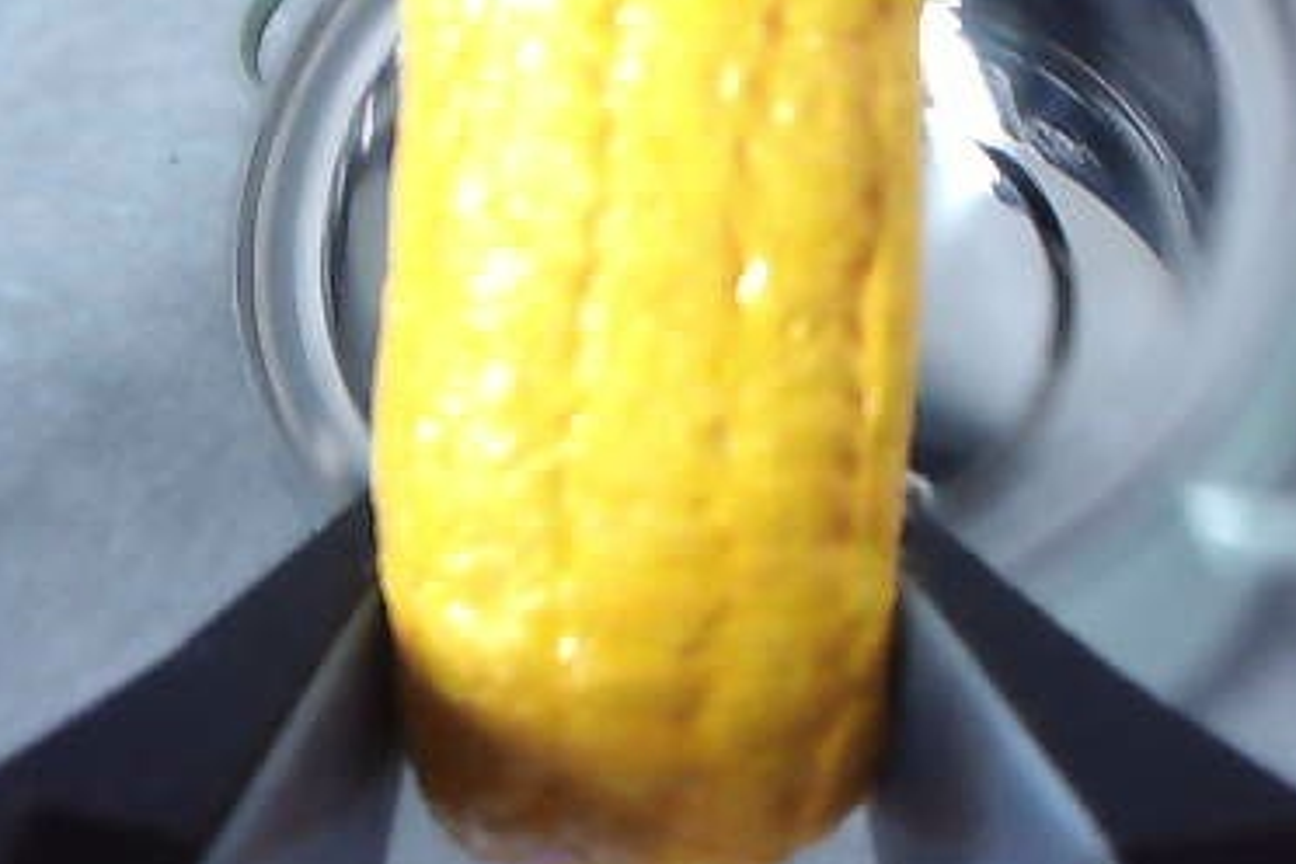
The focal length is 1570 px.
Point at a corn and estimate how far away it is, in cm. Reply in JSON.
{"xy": [663, 81], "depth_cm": 9.3}
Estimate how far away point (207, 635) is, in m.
0.090
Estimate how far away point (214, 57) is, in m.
0.581
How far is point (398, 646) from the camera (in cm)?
9.9
